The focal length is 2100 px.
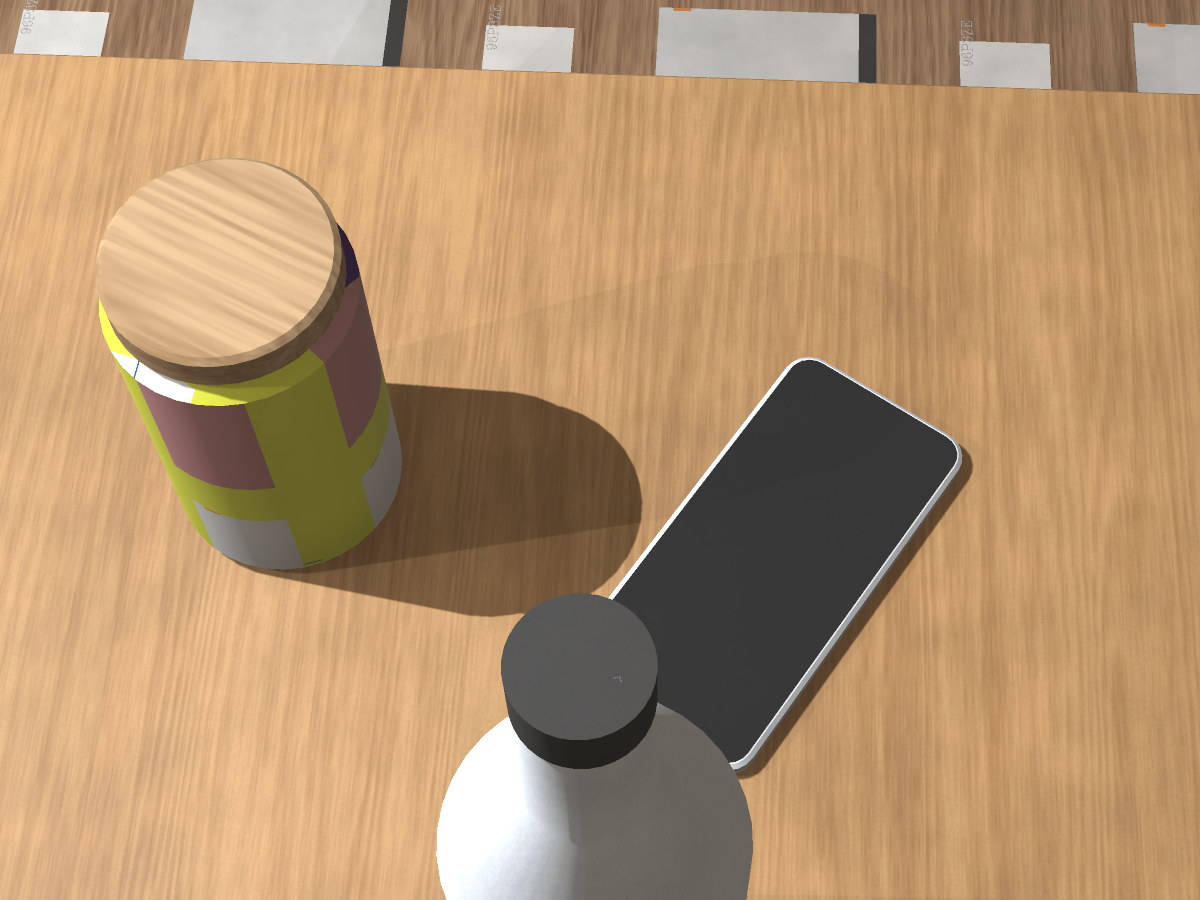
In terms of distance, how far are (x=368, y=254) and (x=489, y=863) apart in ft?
1.221

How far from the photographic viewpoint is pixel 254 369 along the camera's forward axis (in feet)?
2.028

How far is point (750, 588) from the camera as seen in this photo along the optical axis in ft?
2.378

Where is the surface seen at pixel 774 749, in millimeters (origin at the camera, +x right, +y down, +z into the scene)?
(59, 101, 707)

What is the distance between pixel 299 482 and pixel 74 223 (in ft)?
0.636

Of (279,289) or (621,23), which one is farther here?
(621,23)

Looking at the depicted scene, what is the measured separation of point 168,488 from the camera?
0.757m

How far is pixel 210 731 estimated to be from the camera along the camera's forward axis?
71.4 cm

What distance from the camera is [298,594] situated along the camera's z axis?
737 mm

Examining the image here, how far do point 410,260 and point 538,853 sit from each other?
0.381 meters

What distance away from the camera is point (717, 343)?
2.555 feet

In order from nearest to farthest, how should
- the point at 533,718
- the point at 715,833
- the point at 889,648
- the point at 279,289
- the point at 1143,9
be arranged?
1. the point at 533,718
2. the point at 715,833
3. the point at 279,289
4. the point at 889,648
5. the point at 1143,9

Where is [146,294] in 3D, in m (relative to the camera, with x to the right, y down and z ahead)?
(-0.134, -0.046, 0.622)

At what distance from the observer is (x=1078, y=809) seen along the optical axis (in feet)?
2.280

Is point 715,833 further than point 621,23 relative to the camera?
No

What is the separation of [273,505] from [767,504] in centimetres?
17.4

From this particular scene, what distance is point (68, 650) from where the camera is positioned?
2.392 feet
